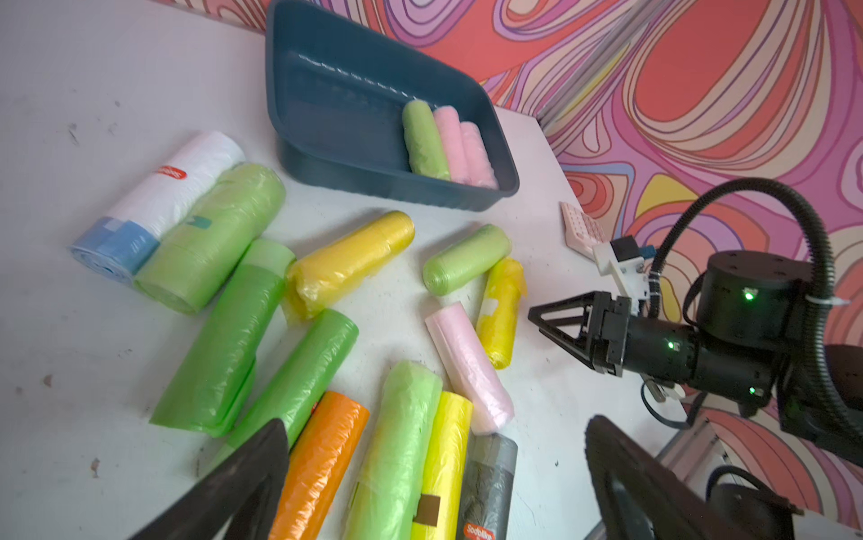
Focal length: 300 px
**Question:** Measuring in pixels up from the bottom edge of the photo, is the pink roll at (x=472, y=374) at a lesser height than the light green roll at (x=472, y=255)?
**Answer:** Yes

**Question:** Once the picture is rotated 180 degrees, which would have the smaller top-origin y pixel value, the pink roll at (x=472, y=374) or the light green roll at (x=472, y=255)?
**Answer:** The pink roll

